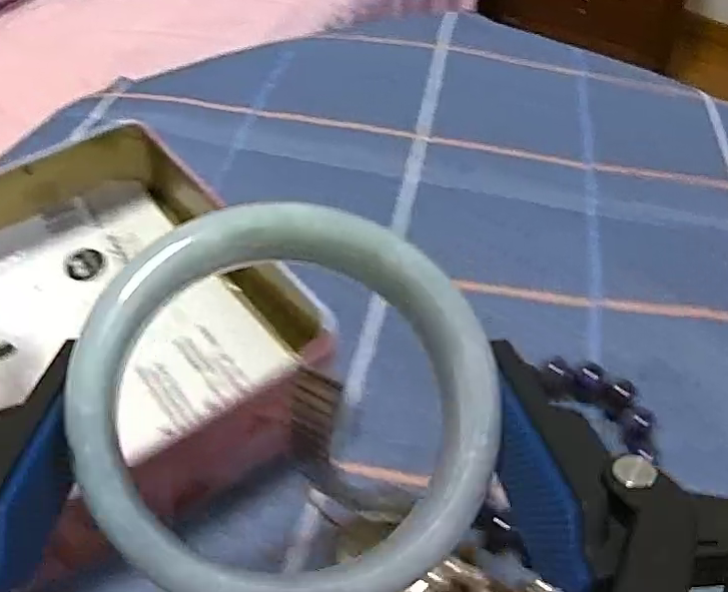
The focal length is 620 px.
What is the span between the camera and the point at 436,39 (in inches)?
14.64

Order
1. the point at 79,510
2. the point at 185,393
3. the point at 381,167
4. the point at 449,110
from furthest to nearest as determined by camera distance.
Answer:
the point at 449,110 > the point at 381,167 > the point at 185,393 > the point at 79,510

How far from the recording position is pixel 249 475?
204 millimetres

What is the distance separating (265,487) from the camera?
20.2cm

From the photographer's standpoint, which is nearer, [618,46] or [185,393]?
[185,393]

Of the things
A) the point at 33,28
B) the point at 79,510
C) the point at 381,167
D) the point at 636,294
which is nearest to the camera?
the point at 79,510

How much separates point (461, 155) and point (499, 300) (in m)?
0.09

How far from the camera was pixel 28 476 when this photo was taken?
76mm

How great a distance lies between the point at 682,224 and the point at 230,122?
245 millimetres

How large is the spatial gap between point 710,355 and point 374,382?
14.6 cm

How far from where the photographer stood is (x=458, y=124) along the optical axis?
0.32 meters

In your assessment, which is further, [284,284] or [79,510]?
[284,284]

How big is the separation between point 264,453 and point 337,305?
0.250 ft

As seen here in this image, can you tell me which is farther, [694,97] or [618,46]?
[618,46]

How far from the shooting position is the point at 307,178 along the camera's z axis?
0.29 meters

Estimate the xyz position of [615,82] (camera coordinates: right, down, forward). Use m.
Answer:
(0.164, -0.128, 0.352)

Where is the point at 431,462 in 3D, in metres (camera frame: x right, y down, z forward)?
(0.024, 0.059, 0.211)

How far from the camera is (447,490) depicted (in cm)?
9.5

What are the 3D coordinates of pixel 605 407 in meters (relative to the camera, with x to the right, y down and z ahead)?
(0.093, 0.045, 0.222)

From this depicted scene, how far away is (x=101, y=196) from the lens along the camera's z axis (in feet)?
0.88

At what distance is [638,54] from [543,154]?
4.595ft

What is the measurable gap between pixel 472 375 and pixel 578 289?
0.17 metres

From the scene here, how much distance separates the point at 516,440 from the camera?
0.317 ft
